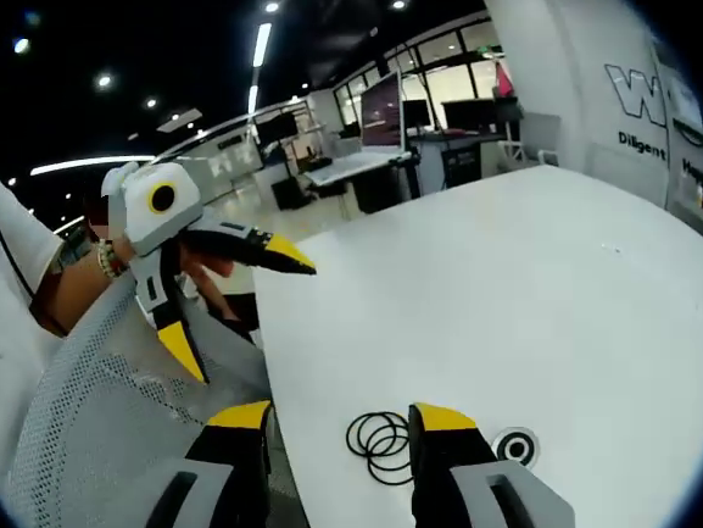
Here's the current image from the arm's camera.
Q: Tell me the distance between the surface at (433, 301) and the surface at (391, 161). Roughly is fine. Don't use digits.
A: Forty-three centimetres
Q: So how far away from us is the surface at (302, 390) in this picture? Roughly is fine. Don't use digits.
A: Twenty-three centimetres
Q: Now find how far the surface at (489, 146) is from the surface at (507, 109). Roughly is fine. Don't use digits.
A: Forty-three centimetres
